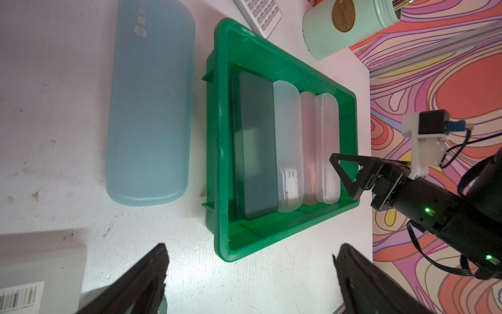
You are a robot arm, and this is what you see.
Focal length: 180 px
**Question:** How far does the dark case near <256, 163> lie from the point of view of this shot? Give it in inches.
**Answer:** The camera is separated from the dark case near <256, 163> by 10.1 in.

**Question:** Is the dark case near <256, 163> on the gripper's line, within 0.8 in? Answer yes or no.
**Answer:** No

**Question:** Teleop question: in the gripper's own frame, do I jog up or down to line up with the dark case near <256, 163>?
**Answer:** To aim directly at the dark case near <256, 163>, the end effector must shift, in its own frame, down.

